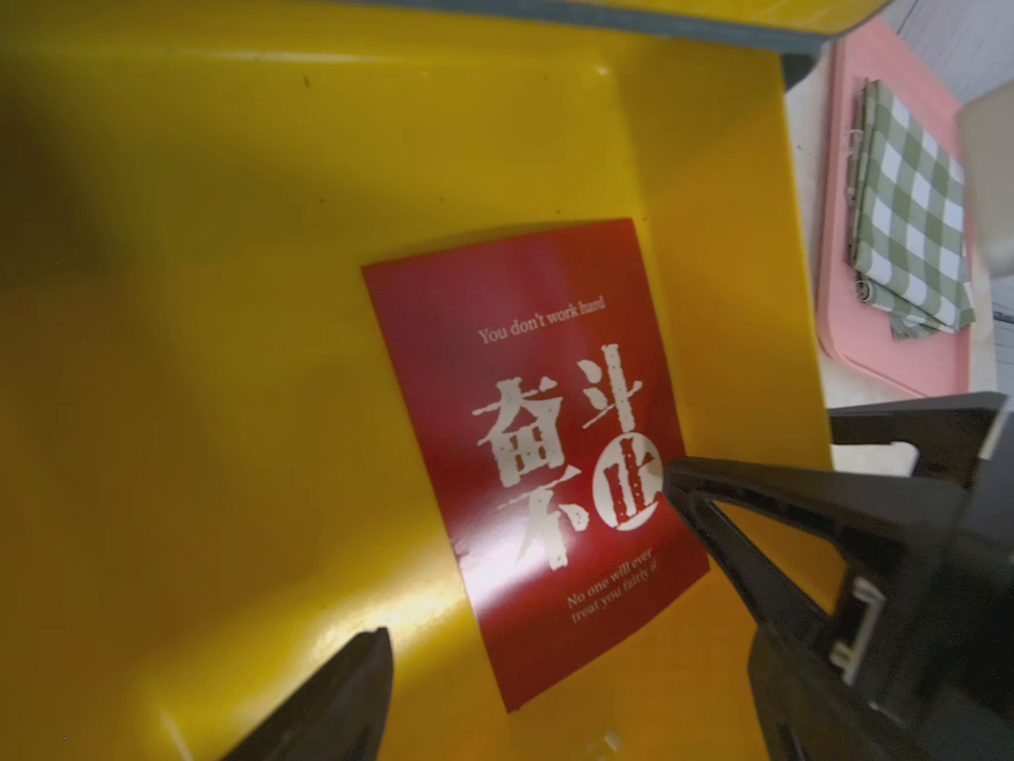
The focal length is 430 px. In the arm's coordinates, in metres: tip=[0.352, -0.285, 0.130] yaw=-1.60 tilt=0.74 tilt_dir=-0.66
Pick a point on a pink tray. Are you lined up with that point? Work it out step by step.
Pink tray: at (923, 366)
Going straight down, the gripper lands at: (498, 592)
Offset right in the image ≈ 0.422 m
Offset up in the image ≈ 0.110 m
Image right, in the arm's axes = (cos(yaw), sin(yaw)) = (cos(-1.60), sin(-1.60)) = (-0.029, -1.000)
Image up, in the arm's axes = (-sin(yaw), cos(yaw)) = (1.000, -0.029)
Move = offset right × image right + offset up × image up = 0.422 × (-0.029, -1.000) + 0.110 × (1.000, -0.029) = (0.098, -0.425) m
New position = tip + move = (0.352, -0.285) + (0.098, -0.425) = (0.450, -0.710) m
Distance to move = √(0.098² + (-0.425)²) = 0.436 m
Lined up (within 0.02 m)? 0.436 ≥ 0.02, so no
